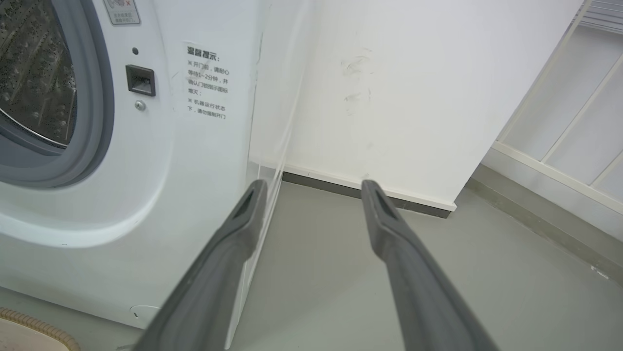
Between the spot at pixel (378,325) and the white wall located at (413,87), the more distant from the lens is the white wall located at (413,87).
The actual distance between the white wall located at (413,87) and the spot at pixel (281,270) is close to 65 cm.
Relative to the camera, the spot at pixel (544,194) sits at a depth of 119 cm.
